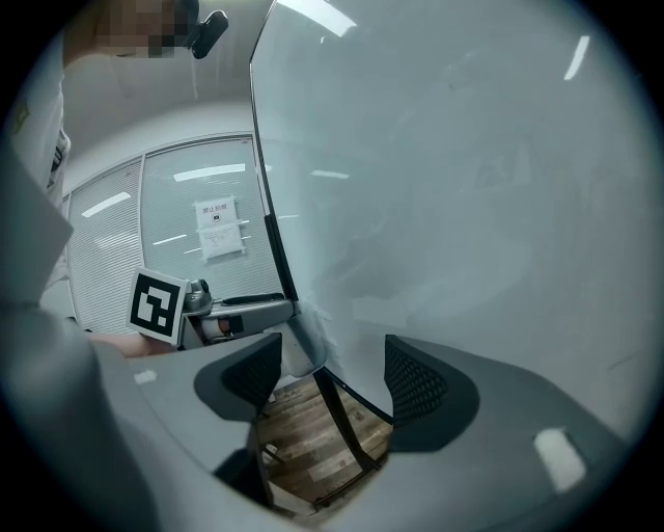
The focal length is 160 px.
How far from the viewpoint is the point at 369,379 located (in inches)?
6.23

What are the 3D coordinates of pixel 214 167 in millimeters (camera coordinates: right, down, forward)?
(-1010, -820, 1037)

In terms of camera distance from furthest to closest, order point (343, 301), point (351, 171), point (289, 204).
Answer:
point (289, 204), point (343, 301), point (351, 171)

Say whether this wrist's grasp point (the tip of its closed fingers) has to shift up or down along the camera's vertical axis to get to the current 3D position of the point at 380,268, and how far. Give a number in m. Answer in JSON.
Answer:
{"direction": "up", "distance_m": 0.049}

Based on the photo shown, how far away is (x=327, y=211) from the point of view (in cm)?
14.4

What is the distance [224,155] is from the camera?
1074mm

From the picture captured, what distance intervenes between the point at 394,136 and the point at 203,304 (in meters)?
0.234

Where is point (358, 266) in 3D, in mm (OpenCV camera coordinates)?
(22, 3, 129)

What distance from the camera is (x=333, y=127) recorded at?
0.106m

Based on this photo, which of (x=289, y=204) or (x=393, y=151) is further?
(x=289, y=204)

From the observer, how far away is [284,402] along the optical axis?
99.8 centimetres

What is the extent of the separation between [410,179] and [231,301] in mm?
226

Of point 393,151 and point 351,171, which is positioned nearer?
point 393,151

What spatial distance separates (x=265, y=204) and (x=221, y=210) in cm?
36.0

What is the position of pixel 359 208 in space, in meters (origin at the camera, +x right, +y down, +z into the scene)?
(0.020, -0.041, 0.112)

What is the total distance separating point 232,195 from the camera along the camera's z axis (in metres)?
1.110

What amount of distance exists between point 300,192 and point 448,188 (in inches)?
6.18

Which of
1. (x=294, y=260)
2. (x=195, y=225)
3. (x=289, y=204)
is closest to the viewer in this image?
(x=289, y=204)

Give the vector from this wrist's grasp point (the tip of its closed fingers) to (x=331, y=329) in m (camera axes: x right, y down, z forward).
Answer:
(0.006, 0.036, 0.095)

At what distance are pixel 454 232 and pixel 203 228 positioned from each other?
4.653 ft

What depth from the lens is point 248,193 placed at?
117.2 cm

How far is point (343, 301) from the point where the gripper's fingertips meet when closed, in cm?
5.8

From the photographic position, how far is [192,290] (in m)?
0.158

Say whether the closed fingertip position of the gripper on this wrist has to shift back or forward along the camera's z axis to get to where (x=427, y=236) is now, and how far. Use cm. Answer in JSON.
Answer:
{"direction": "back", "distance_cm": 3.0}

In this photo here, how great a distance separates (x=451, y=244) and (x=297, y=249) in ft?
0.632

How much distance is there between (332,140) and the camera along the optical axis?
0.365 ft

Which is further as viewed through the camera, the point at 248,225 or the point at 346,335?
the point at 248,225
